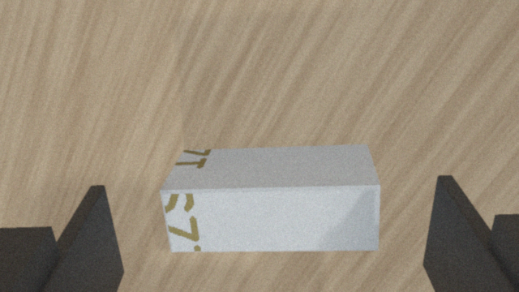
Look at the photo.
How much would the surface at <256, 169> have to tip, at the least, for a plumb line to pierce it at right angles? About 90 degrees
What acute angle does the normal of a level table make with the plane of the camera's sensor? About 66 degrees
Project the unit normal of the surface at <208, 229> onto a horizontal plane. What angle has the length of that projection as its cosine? About 90 degrees
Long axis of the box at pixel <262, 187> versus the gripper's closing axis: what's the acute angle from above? About 2 degrees
